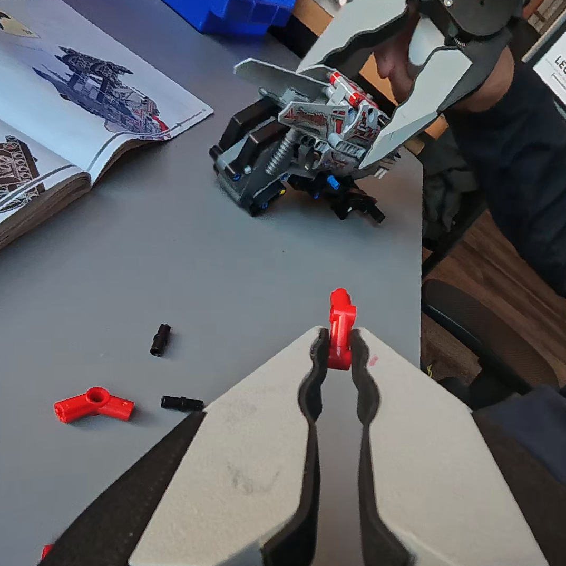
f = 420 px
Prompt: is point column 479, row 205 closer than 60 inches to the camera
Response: Yes

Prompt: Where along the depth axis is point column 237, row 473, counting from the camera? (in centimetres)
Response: In this image, the depth of point column 237, row 473 is roughly 7.6 centimetres.

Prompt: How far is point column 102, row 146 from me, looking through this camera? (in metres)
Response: Point column 102, row 146 has a depth from the camera of 0.254 metres.

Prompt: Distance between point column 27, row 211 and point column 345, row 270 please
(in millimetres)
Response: From point column 27, row 211 to point column 345, row 270 it is 205 millimetres.

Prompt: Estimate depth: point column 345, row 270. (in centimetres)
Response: The distance between the lens and point column 345, row 270 is 33.6 centimetres.

